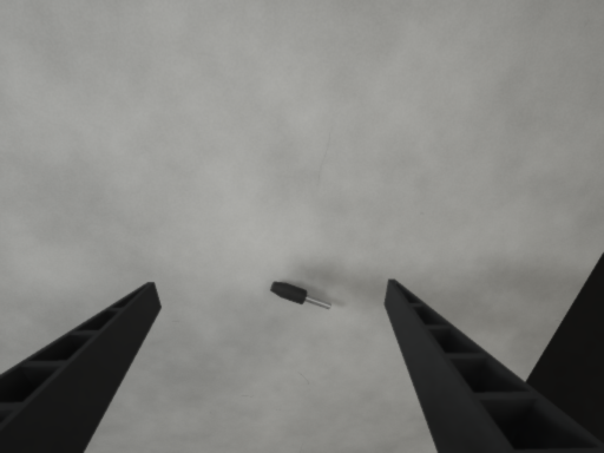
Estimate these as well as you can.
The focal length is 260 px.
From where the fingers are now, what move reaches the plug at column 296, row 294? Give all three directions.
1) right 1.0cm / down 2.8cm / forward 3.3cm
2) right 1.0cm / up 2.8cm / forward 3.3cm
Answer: 1)
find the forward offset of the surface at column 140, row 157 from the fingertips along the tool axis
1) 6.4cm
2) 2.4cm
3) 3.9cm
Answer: 3)
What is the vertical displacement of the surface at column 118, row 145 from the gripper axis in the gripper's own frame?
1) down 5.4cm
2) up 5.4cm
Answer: 2)
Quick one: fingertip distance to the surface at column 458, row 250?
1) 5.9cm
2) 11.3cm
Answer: 2)
